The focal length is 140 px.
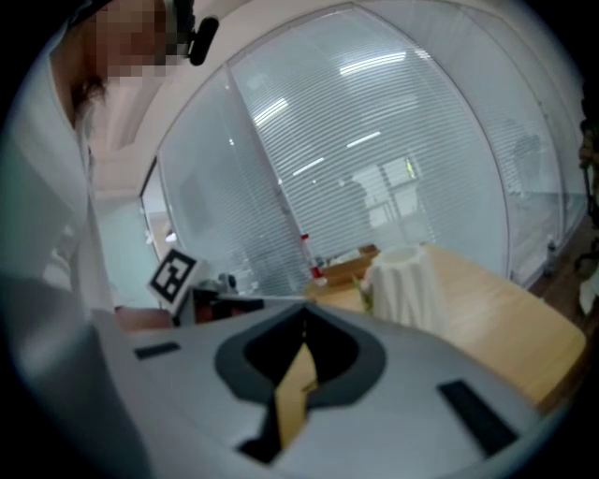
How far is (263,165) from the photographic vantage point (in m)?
0.67

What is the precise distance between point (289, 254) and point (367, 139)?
2.146ft

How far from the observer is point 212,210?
846mm

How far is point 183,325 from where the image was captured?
9.3 cm

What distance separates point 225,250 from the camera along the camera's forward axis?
87.7cm

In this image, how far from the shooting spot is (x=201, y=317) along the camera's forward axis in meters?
0.11

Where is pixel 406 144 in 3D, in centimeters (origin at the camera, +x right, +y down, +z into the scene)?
(44.8, -39.3, 45.9)

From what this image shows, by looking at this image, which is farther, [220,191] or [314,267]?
[220,191]

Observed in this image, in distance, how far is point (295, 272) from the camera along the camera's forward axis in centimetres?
73.9

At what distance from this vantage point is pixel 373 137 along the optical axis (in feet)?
1.63

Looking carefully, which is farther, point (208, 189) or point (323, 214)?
point (208, 189)

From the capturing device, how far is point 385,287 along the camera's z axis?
85mm

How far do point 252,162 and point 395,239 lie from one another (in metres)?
0.81

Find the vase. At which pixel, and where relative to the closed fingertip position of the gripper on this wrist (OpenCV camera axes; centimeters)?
(403, 283), offset (7.4, -2.2, -2.8)

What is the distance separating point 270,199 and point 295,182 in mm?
158

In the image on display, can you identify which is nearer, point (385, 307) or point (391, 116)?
point (385, 307)

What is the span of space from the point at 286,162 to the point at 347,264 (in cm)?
53.9

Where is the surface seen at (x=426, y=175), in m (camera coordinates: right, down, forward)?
(0.531, -0.260, 0.460)
